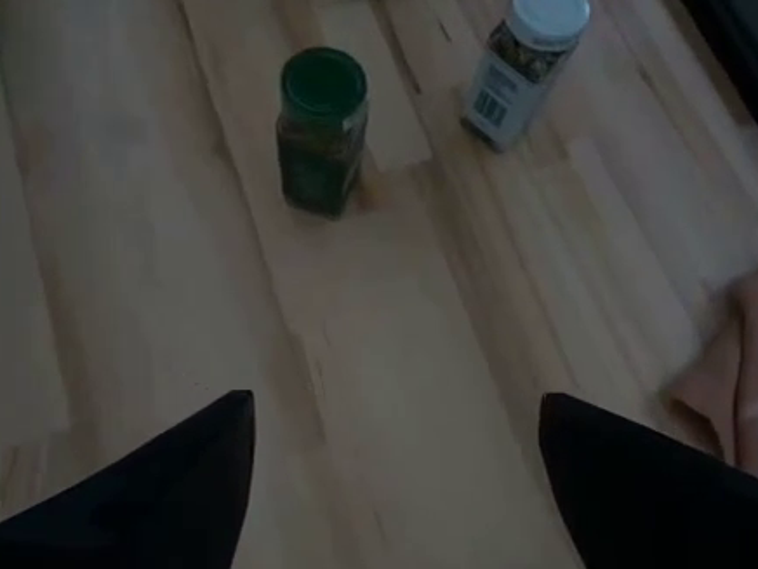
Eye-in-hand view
the 3d offset from hand to the green-lidded jar at x=322, y=105 in hand frame
Give it in centimeters. Digits only. Count right and up and forward as positive.
[-2.7, 5.6, 20.7]

How far left/right, up/down and in/out from the fingertips is the white-lidded jar at x=524, y=63? Give it in centimeters. Digits only. Positive means right and up and forward.
[8.9, 7.9, 26.6]

